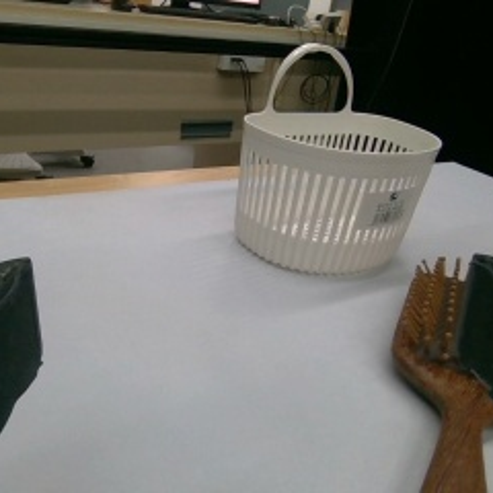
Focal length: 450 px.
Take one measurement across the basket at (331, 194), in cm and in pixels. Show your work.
Physical size ≈ 14.3 cm
Edge pixels: (243, 131), (418, 202)
Apparent size = √((418 - 243)² + (202 - 131)²) = 189 px
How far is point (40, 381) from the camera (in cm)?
22.8
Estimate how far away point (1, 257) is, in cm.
32.5
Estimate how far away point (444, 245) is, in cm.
41.7
